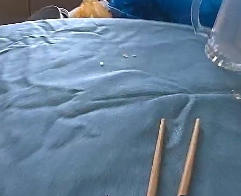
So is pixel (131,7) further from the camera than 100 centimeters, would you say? nope
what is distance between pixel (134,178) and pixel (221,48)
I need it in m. about 0.261 meters
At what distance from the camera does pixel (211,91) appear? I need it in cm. about 27.7 centimeters
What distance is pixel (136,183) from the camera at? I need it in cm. about 17.3 centimeters
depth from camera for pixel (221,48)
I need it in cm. about 32.8 centimeters
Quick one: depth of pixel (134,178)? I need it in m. about 0.175 meters
